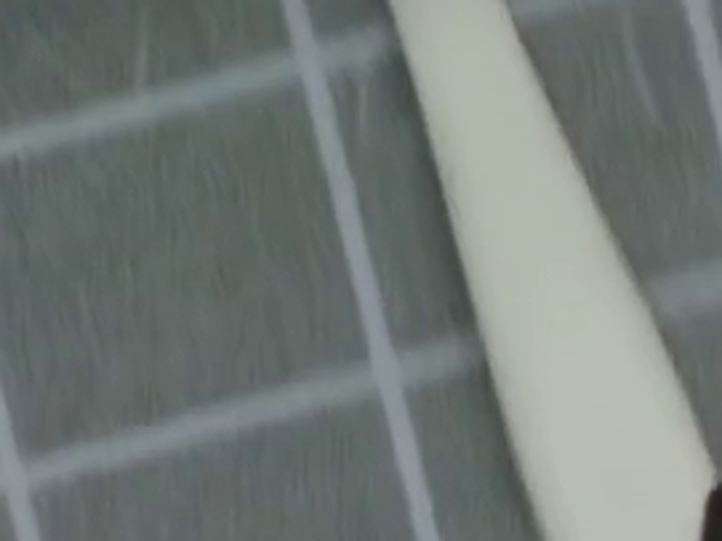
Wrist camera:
Operator: Between the white knife at pixel (462, 62) and the point at (672, 150), what's the distance? Roughly is fine.
Robot: 31mm
Operator: Please verify whether the lens is less than 120mm from the white knife at pixel (462, 62).
Robot: No
Operator: The point at (243, 515) to the point at (440, 307), how far? Roughly is fine.
Robot: 39mm
